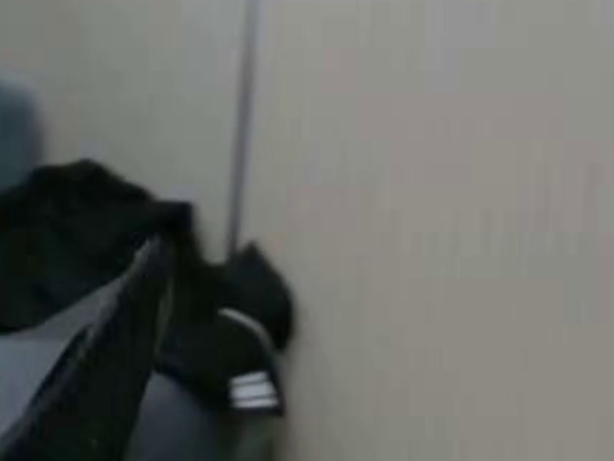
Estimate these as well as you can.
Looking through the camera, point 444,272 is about 103.6 centimeters away.
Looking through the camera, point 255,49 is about 119.9 centimeters away.
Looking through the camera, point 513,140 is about 98.9 centimeters away.
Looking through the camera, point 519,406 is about 97.7 centimeters away.
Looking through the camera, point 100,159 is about 134.0 centimeters away.
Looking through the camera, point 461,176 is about 102.5 centimeters away.
